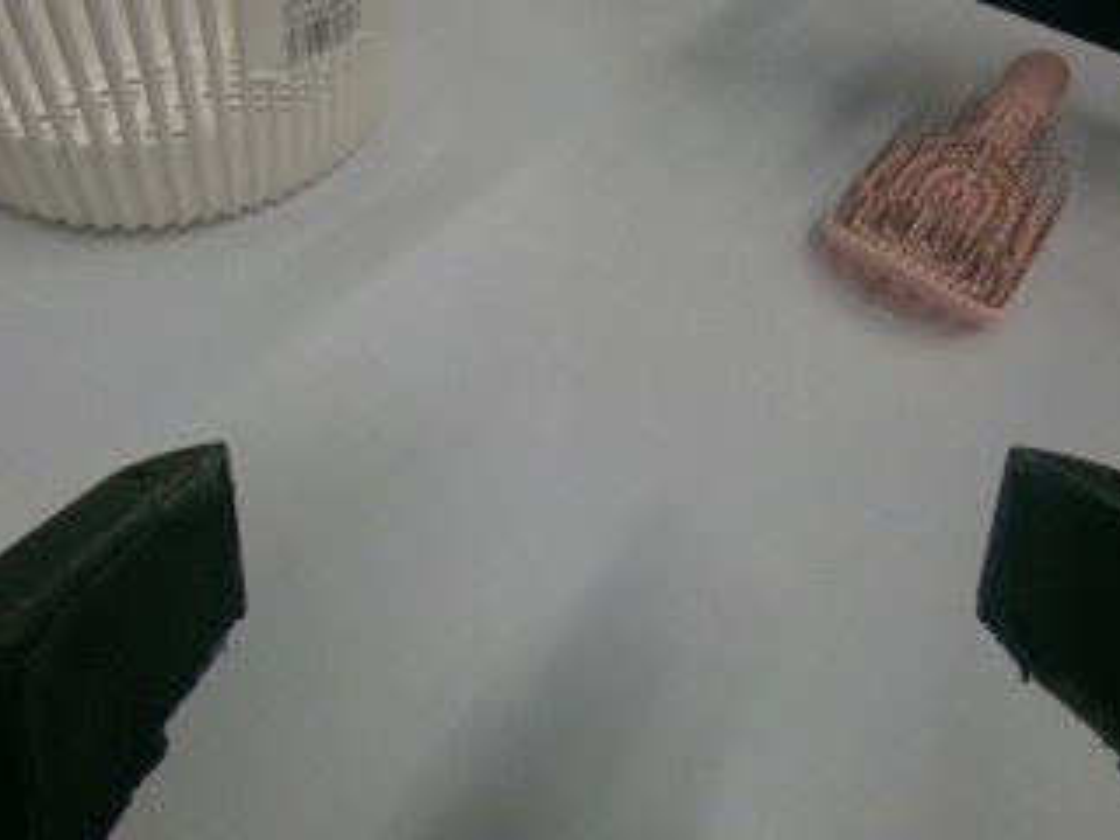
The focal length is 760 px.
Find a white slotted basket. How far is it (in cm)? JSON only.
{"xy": [85, 103], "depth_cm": 19.2}
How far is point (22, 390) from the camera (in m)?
0.189
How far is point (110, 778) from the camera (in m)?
0.067
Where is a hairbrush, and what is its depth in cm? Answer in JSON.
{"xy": [943, 218], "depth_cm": 28.9}
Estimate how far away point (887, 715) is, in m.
0.173
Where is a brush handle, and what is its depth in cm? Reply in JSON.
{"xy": [1034, 78], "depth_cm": 36.9}
